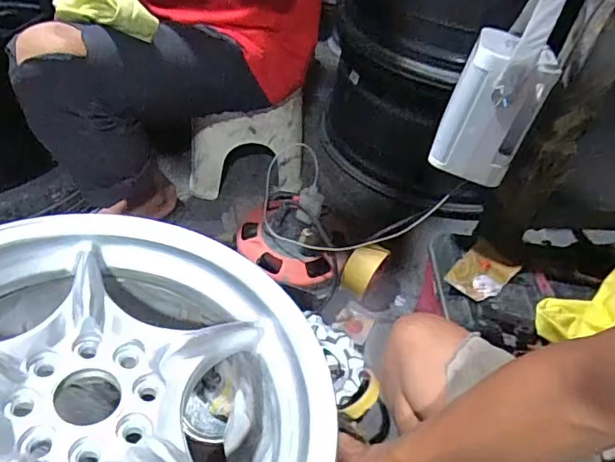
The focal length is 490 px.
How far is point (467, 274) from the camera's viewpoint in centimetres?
71.3

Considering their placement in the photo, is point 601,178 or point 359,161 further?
point 601,178

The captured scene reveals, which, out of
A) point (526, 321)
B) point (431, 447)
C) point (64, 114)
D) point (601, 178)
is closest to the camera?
point (431, 447)

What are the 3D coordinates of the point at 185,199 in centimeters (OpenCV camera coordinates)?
(-25.6, -6.5, 101.4)

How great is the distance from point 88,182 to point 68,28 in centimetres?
22.2

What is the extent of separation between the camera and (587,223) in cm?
82.5

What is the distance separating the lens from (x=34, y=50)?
52.6cm

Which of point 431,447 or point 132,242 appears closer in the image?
point 431,447

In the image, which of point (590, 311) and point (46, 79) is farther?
point (590, 311)

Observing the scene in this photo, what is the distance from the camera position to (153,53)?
2.107ft

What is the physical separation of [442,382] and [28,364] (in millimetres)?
409

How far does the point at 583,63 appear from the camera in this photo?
629mm

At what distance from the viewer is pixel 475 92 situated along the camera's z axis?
2.043ft

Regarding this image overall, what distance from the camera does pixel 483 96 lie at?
0.617m

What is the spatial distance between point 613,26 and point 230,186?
706 millimetres

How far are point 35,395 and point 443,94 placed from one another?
810 millimetres

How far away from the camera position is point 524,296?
70.4 cm

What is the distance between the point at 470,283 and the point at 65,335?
51.8cm

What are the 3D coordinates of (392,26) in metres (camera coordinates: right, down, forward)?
(0.143, -0.352, 0.864)

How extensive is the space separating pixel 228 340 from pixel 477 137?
40.7 cm

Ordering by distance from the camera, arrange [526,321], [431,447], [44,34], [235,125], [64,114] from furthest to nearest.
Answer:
[235,125], [526,321], [64,114], [44,34], [431,447]

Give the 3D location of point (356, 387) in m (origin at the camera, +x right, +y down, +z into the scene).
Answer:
(0.070, 0.230, 0.736)

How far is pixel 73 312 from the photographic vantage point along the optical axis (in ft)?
1.473
